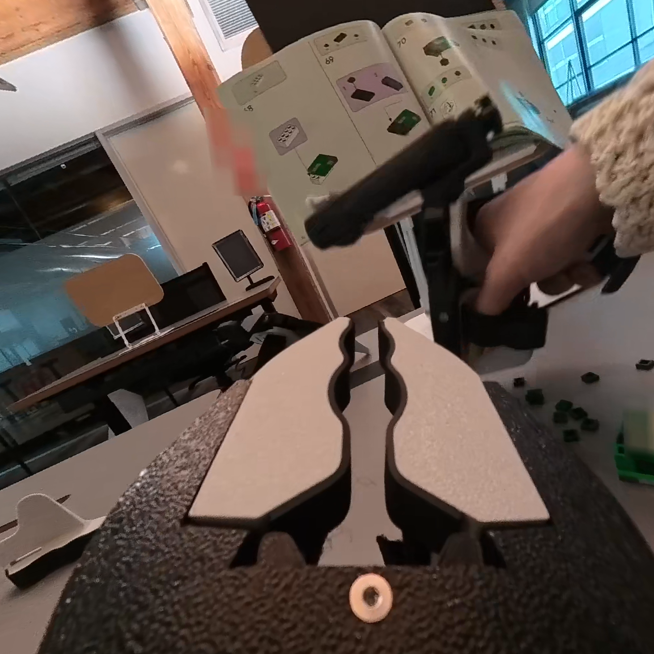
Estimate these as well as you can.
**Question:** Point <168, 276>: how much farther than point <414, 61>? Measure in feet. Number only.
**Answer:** 11.5

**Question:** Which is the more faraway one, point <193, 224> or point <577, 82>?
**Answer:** point <577, 82>

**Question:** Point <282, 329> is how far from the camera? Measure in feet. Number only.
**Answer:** 1.4

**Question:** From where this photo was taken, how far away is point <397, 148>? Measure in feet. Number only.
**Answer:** 1.2

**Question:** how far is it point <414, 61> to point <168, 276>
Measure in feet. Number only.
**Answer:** 12.7

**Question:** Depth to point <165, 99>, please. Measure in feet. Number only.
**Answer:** 11.3

